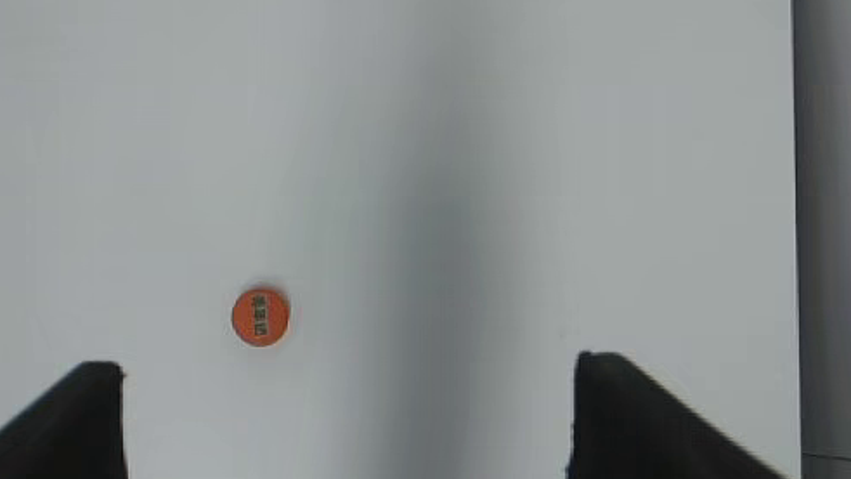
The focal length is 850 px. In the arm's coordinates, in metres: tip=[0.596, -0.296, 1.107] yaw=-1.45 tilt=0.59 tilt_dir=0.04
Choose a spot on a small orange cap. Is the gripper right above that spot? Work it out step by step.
Small orange cap: at (260, 314)
Spot straight below the gripper: (306, 395)
Offset right in the image ≈ -0.023 m
Offset up in the image ≈ 0.040 m
Image right, in the arm's axes = (cos(yaw), sin(yaw)) = (cos(-1.45), sin(-1.45)) = (0.121, -0.993)
Image up, in the arm's axes = (-sin(yaw), cos(yaw)) = (0.993, 0.121)
Move = offset right × image right + offset up × image up = -0.023 × (0.121, -0.993) + 0.040 × (0.993, 0.121) = (0.037, 0.028) m
Goal = tip + move = (0.596, -0.296) + (0.037, 0.028) = (0.633, -0.268) m
Length of the move = √(0.037² + 0.028²) = 0.046 m
Lined up (within 0.02 m)? 0.046 ≥ 0.02, so no
